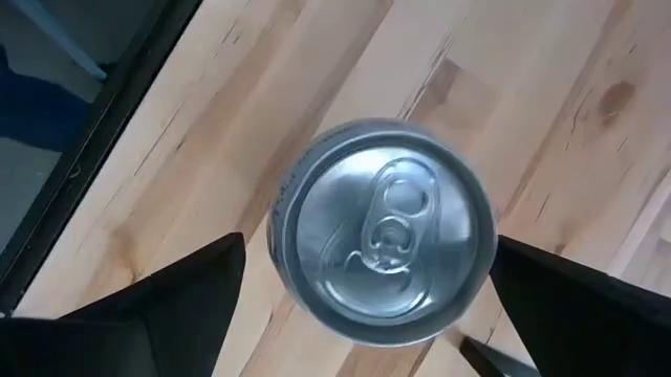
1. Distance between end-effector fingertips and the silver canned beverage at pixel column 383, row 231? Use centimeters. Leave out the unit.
2.3
